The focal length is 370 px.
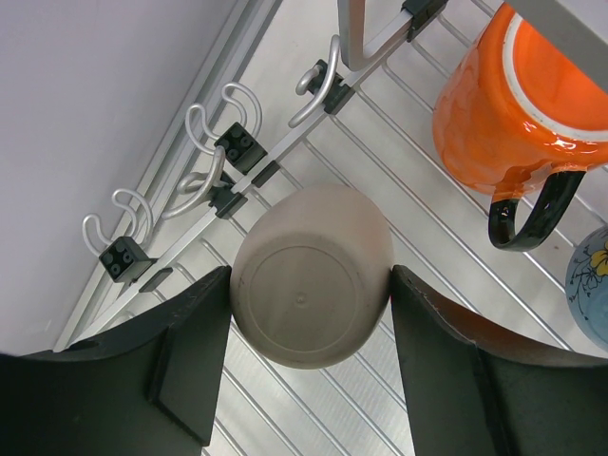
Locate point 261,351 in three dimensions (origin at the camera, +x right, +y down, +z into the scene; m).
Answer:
(-0.016, 0.043, 0.129)

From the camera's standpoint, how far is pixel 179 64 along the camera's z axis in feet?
1.011

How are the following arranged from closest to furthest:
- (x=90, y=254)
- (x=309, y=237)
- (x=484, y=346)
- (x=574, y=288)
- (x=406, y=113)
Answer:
(x=484, y=346)
(x=309, y=237)
(x=574, y=288)
(x=406, y=113)
(x=90, y=254)

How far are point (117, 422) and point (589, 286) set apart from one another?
0.741 ft

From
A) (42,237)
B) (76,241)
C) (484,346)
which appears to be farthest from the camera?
(76,241)

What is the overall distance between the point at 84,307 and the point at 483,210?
0.335 m

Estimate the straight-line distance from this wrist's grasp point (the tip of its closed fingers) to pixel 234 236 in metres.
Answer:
0.150

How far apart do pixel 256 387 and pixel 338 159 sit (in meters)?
0.181

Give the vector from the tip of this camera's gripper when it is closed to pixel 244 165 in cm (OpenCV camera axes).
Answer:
(-3.9, -5.6, 6.9)

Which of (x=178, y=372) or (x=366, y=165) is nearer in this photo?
(x=178, y=372)

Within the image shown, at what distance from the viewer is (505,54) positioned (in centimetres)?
14.6

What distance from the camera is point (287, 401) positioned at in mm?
278

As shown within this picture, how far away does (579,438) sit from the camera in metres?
0.047

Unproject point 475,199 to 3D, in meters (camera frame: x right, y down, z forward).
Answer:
(0.117, -0.020, 0.259)

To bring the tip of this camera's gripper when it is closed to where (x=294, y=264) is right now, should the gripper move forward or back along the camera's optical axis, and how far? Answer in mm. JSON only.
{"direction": "back", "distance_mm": 28}

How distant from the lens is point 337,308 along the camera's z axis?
122 millimetres

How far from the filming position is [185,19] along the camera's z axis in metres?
0.291

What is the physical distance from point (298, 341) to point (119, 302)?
0.152 metres

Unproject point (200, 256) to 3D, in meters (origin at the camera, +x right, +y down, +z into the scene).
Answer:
(-0.085, 0.022, 0.291)

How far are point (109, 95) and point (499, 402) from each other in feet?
0.960

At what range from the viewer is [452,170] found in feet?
0.733

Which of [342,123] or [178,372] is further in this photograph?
[342,123]

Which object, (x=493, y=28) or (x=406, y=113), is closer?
(x=493, y=28)

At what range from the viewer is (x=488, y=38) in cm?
15.2

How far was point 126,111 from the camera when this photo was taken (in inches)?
11.16

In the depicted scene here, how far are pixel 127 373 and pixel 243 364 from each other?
9.23 inches

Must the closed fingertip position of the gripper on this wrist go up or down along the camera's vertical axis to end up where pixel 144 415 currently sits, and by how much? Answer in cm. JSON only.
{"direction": "down", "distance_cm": 1.7}
